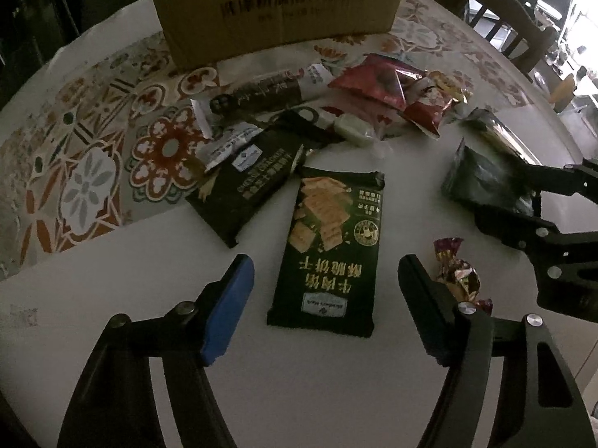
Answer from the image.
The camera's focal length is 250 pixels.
Width of the green cracker packet at x=325, y=283 please. Measure in millimetres. About 46 millimeters, judging by the image.
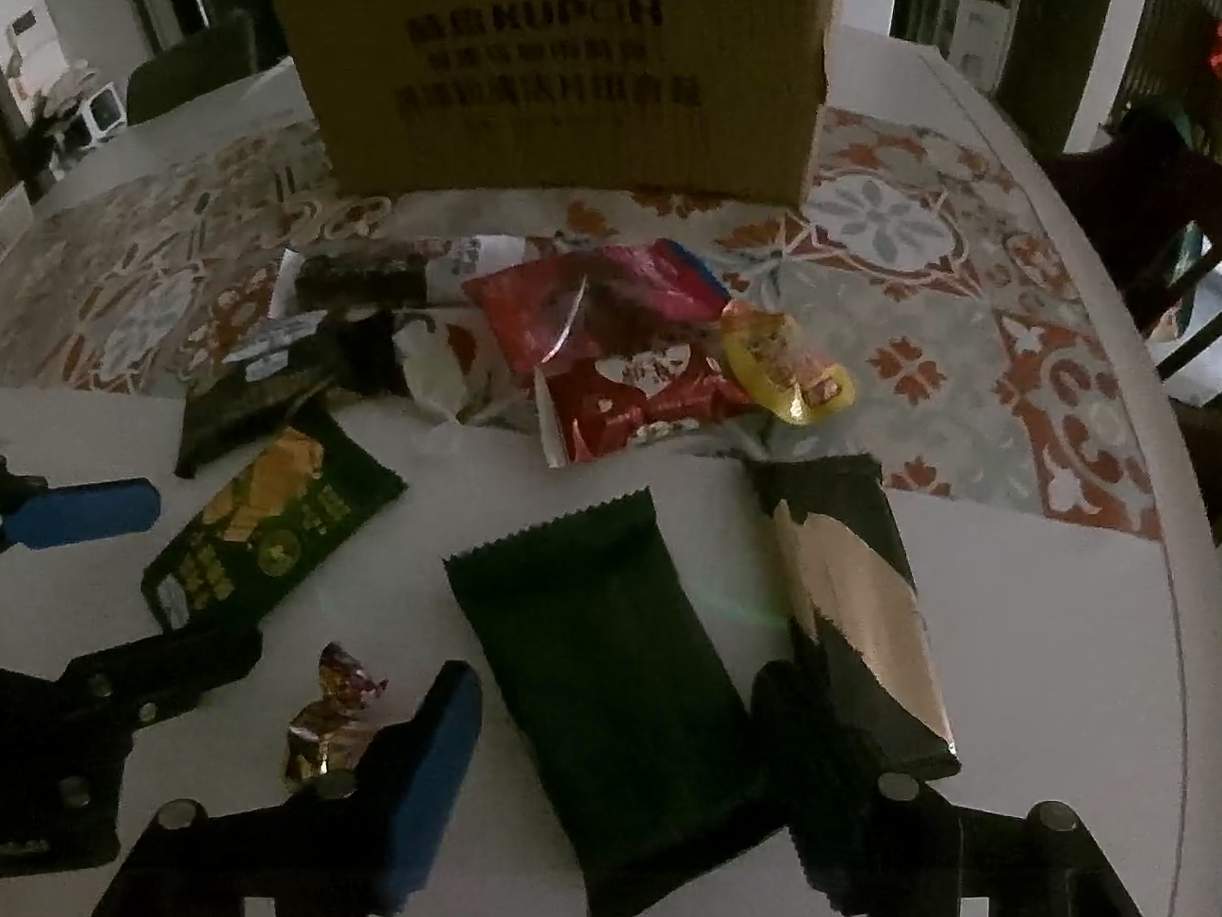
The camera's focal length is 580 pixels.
Width of the plain dark green packet at x=626, y=706 please. Measure in millimetres. About 45 millimeters, judging by the image.
